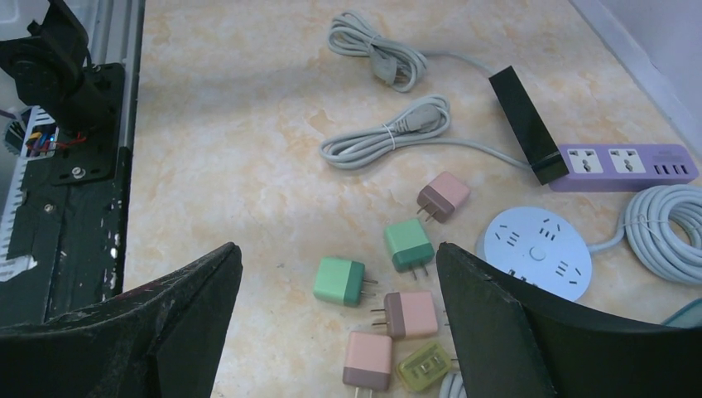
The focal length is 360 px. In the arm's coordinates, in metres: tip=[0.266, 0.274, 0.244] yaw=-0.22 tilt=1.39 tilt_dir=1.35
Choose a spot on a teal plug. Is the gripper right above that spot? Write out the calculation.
Teal plug: pixel (339, 279)
Spot straight below the gripper: (337, 340)
Offset right in the image ≈ 0.001 m
Offset up in the image ≈ 0.051 m
Image right, in the arm's axes = (cos(yaw), sin(yaw)) = (cos(-0.22), sin(-0.22)) = (0.976, -0.218)
Image up, in the arm's axes = (-sin(yaw), cos(yaw)) = (0.218, 0.976)
Move = offset right * image right + offset up * image up = 0.001 * (0.976, -0.218) + 0.051 * (0.218, 0.976) = (0.012, 0.050) m
Goal = tip + move = (0.266, 0.274) + (0.012, 0.050) = (0.278, 0.324) m
Length of the move = sqrt(0.012^2 + 0.050^2) = 0.051 m
Lined up (within 0.02 m)? 0.051 >= 0.02, so no
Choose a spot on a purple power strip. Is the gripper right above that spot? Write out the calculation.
Purple power strip: pixel (610, 167)
Spot straight below the gripper: (337, 340)
Offset right in the image ≈ 0.309 m
Offset up in the image ≈ 0.181 m
Image right, in the arm's axes = (cos(yaw), sin(yaw)) = (cos(-0.22), sin(-0.22)) = (0.976, -0.218)
Image up, in the arm's axes = (-sin(yaw), cos(yaw)) = (0.218, 0.976)
Move = offset right * image right + offset up * image up = 0.309 * (0.976, -0.218) + 0.181 * (0.218, 0.976) = (0.341, 0.109) m
Goal = tip + move = (0.266, 0.274) + (0.341, 0.109) = (0.607, 0.383) m
Length of the move = sqrt(0.341^2 + 0.109^2) = 0.358 m
Lined up (within 0.02 m)? 0.358 >= 0.02, so no
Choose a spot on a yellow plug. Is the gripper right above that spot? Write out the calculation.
Yellow plug: pixel (425, 366)
Spot straight below the gripper: (337, 340)
Offset right in the image ≈ 0.073 m
Offset up in the image ≈ -0.028 m
Image right, in the arm's axes = (cos(yaw), sin(yaw)) = (cos(-0.22), sin(-0.22)) = (0.976, -0.218)
Image up, in the arm's axes = (-sin(yaw), cos(yaw)) = (0.218, 0.976)
Move = offset right * image right + offset up * image up = 0.073 * (0.976, -0.218) + (-0.028) * (0.218, 0.976) = (0.065, -0.043) m
Goal = tip + move = (0.266, 0.274) + (0.065, -0.043) = (0.331, 0.231) m
Length of the move = sqrt(0.065^2 + (-0.043)^2) = 0.078 m
Lined up (within 0.02 m)? 0.078 >= 0.02, so no
